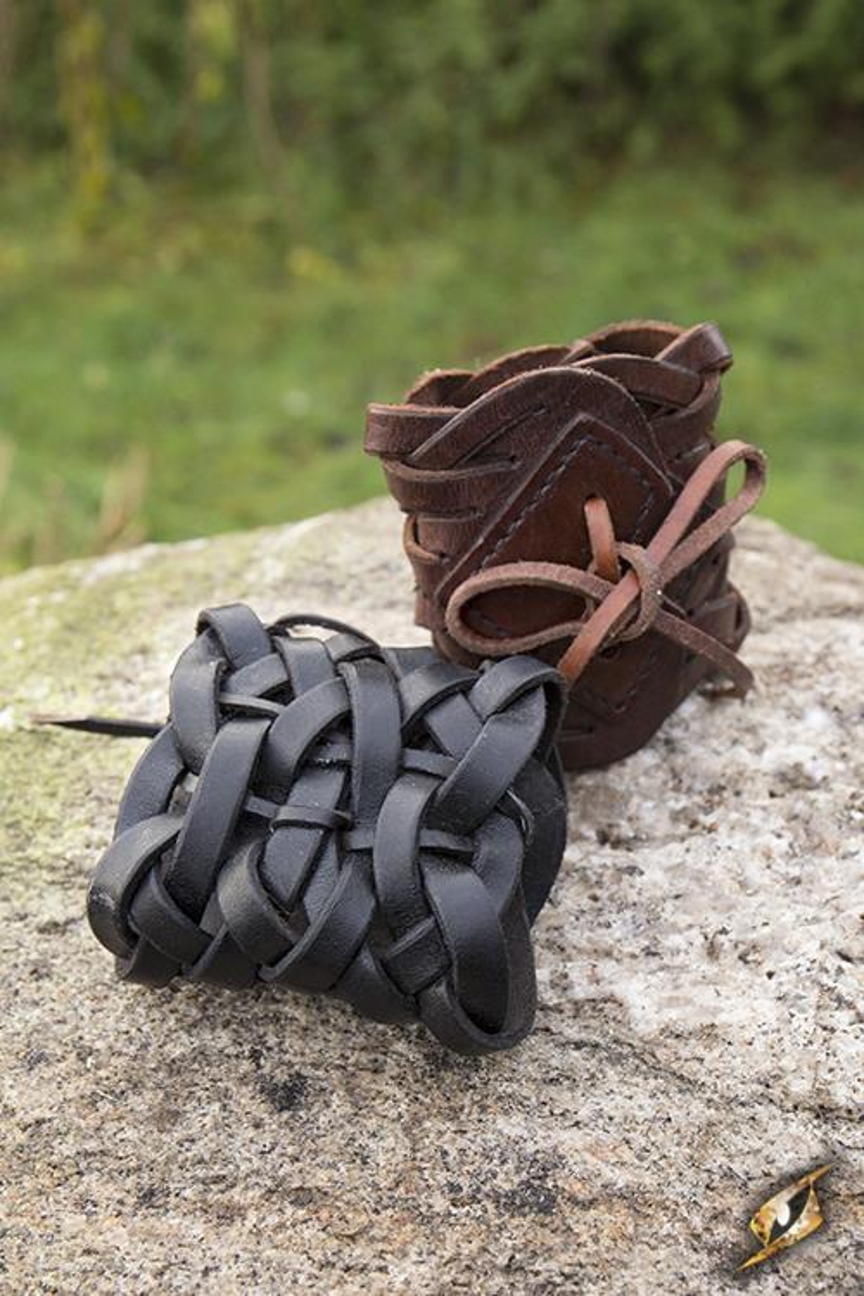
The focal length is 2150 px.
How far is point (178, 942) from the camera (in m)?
0.413
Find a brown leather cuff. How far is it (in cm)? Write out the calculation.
Position in the image: (578, 519)
Endpoints: (515, 353), (657, 726)
Size in the image = √((657 - 515)² + (726 - 353)²) = 399 px
True size ≈ 8.5 cm
Distance = focal length × true size / size in the image = 2150 × 8.5 / 399 = 45.8 cm
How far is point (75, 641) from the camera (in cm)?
56.8
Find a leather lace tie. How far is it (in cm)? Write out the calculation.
Position in the image: (626, 579)
Endpoints: (470, 652), (761, 493)
Size in the image = √((761 - 470)² + (652 - 493)²) = 332 px
True size ≈ 7.0 cm
Distance = focal length × true size / size in the image = 2150 × 7.0 / 332 = 45.3 cm
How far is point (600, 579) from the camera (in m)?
0.451
